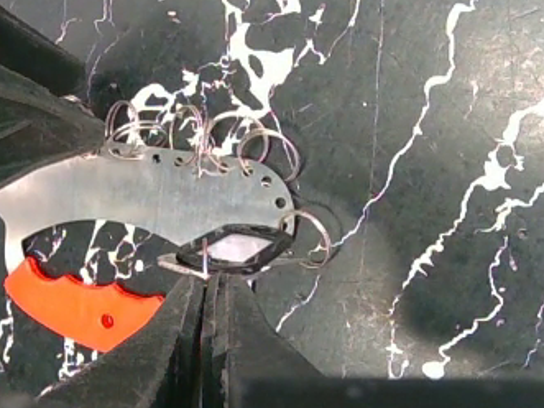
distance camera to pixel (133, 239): 26.6 cm
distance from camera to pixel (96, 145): 24.8 cm
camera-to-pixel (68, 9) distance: 27.4 cm
